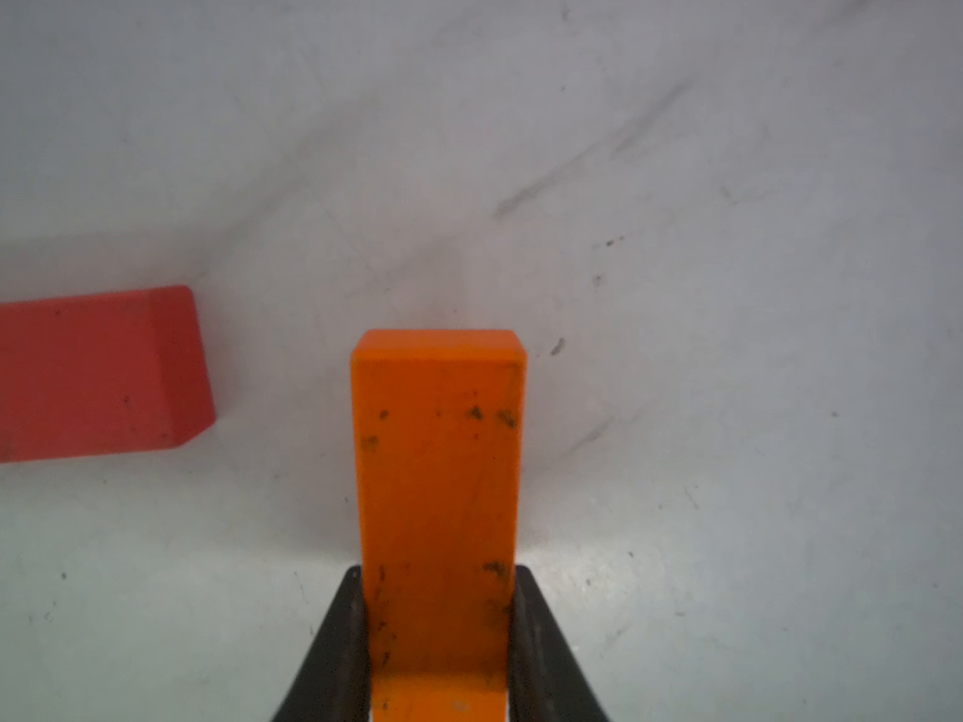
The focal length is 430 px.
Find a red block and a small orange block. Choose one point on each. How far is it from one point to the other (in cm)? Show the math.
Red block: at (28, 378), depth ≈ 7.7 cm
Small orange block: at (439, 476), depth ≈ 7.2 cm
Difference in the image plane ≈ 7.6 cm
Depth difference = 7.7 − 7.2 = 0.5 cm
Straight-line distance = √(difference in the image plane² + depth difference²) = √(7.6² + 0.5²) = 7.6 cm
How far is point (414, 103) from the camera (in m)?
0.081
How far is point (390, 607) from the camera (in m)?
0.077
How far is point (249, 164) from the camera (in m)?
0.083
